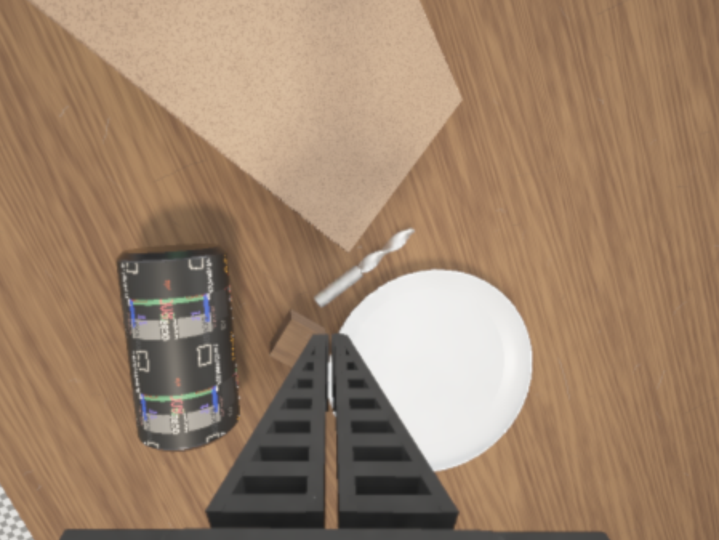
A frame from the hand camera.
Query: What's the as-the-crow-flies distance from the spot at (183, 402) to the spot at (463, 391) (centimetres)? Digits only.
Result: 21.6
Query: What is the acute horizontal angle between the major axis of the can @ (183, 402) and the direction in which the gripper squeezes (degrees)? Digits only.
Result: 88
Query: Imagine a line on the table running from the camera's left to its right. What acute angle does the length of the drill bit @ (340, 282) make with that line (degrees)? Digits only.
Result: 36
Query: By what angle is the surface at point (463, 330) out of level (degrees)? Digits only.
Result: 0
